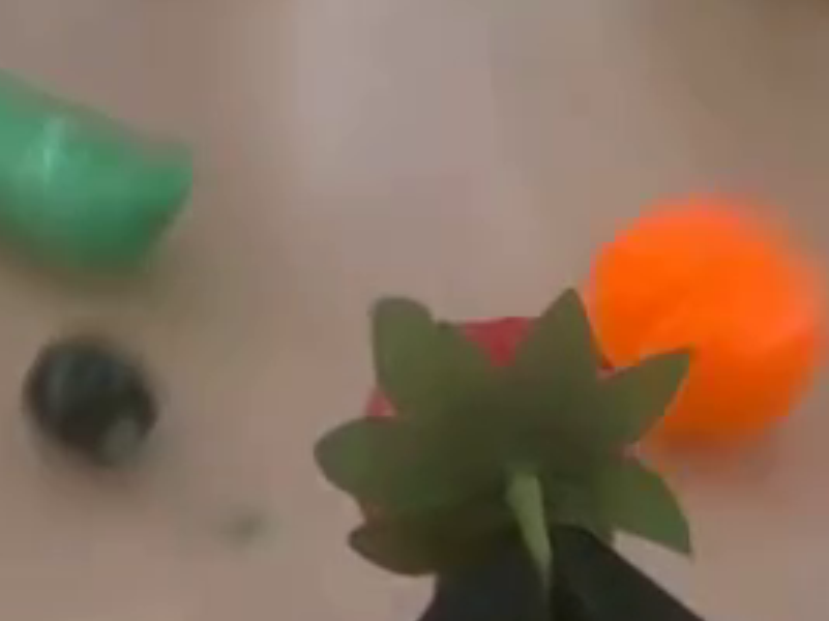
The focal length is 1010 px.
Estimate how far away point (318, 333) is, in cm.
23.0
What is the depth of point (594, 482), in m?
0.112
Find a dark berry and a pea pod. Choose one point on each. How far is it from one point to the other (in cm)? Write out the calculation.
Dark berry: pixel (91, 408), depth ≈ 19.1 cm
Pea pod: pixel (17, 159), depth ≈ 21.1 cm
Offset in the image plane ≈ 5.7 cm
Depth offset = 21.1 - 19.1 = 2.0 cm
Total distance = sqrt(offset in the image plane^2 + depth offset^2) = sqrt(5.7^2 + 2.0^2) = 6.0 cm
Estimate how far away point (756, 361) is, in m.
0.202
